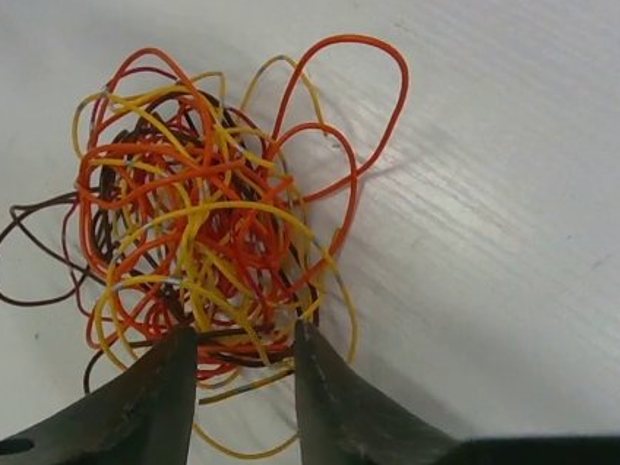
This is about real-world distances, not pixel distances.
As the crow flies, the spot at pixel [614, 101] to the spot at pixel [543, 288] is 0.056 metres.
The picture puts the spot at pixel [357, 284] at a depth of 0.190 metres.
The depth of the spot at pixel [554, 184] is 0.173 metres.
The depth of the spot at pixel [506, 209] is 0.177 metres.
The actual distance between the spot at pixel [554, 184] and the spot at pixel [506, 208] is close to 0.015 metres.
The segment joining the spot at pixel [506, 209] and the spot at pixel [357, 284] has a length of 0.051 metres.
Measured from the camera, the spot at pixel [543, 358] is 0.167 metres away.
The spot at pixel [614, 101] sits 0.171 metres from the camera.
